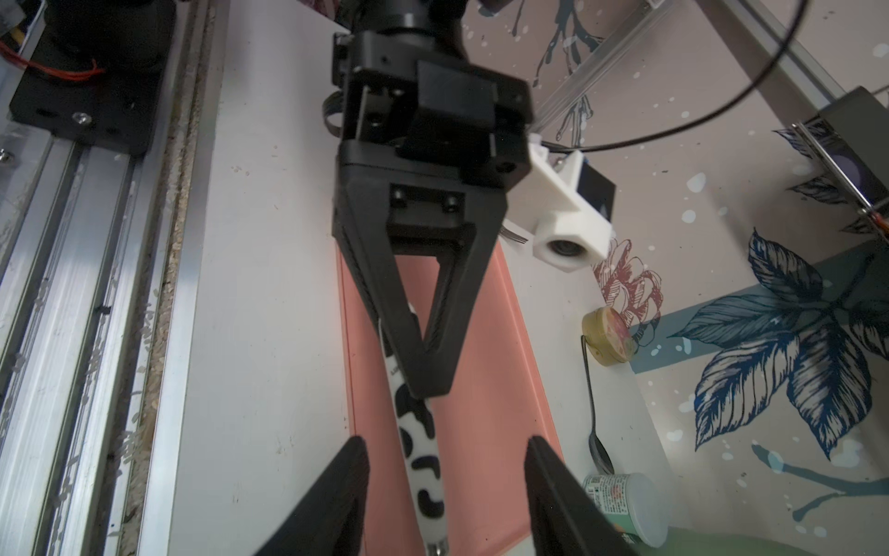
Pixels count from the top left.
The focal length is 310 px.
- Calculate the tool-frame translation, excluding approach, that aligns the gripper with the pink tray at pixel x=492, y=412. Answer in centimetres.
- Move the gripper 5.3 cm right and 21.5 cm down.
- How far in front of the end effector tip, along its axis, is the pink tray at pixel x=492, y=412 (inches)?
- The pink tray at pixel x=492, y=412: 8.0 in.
